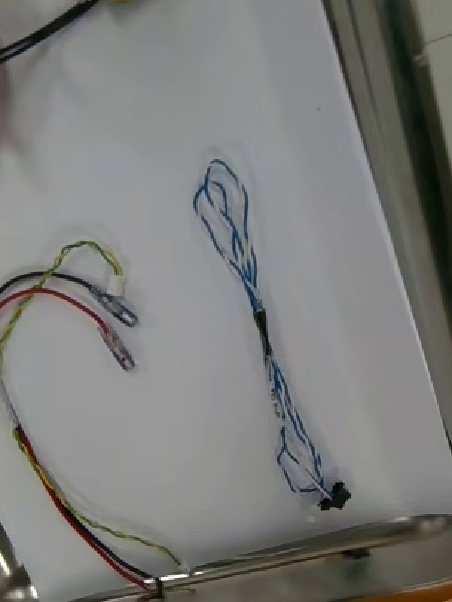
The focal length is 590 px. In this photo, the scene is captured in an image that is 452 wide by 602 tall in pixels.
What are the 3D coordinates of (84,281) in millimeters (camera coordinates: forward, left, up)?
(243, 57, 7)

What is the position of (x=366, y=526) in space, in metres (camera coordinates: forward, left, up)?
(0.251, -0.063, -0.101)

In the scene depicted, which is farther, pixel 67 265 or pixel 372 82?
pixel 67 265

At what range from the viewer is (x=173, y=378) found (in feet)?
0.81

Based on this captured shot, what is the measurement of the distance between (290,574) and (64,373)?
0.437 ft

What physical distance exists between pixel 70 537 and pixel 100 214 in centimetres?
15.4

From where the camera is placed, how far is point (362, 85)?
0.689 feet

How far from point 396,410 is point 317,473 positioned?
44 millimetres

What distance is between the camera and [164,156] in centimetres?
22.7

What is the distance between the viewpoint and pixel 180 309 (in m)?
0.24

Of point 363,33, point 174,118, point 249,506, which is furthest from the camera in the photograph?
point 249,506

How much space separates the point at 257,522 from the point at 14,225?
16.5 centimetres

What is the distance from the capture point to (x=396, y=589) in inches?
8.93

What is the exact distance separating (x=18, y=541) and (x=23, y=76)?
208mm

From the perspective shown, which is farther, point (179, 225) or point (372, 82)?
point (179, 225)

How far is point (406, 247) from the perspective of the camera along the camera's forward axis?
219 millimetres

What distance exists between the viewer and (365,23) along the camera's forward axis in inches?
7.67

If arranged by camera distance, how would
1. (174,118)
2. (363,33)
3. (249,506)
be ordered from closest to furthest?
(363,33) → (174,118) → (249,506)

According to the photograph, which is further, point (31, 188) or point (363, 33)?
point (31, 188)

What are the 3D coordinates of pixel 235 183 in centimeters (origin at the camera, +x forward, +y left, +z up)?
(22.6, -0.4, 4.4)

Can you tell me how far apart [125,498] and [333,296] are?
13.3cm

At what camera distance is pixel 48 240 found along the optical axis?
241 millimetres

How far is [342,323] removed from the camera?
0.764ft
